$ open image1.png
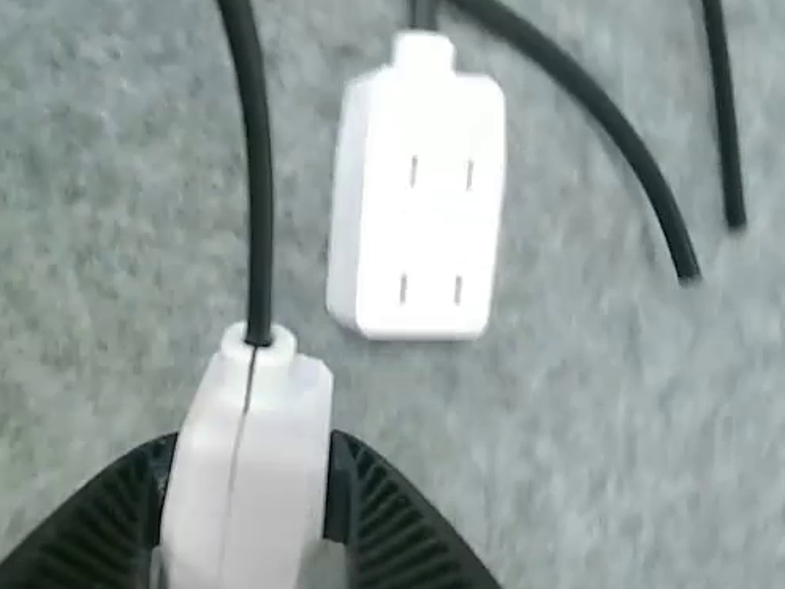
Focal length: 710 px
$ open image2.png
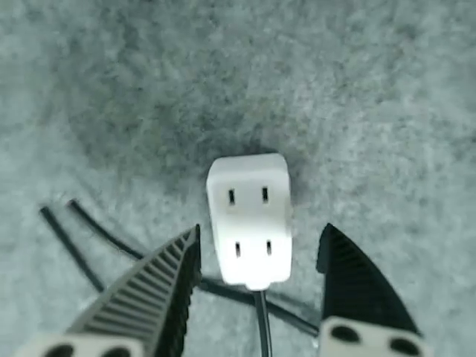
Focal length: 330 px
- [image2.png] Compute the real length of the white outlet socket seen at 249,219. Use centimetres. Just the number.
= 5.5
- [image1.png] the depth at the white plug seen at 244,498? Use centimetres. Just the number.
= 11.4
